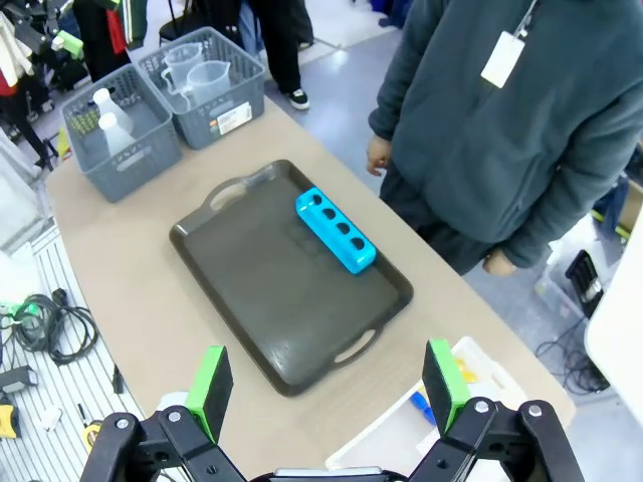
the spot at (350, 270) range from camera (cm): 64.6
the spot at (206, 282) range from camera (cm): 62.8
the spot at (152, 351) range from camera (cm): 57.8
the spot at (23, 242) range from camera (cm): 160.2
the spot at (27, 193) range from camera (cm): 161.5
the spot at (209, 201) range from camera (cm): 68.4
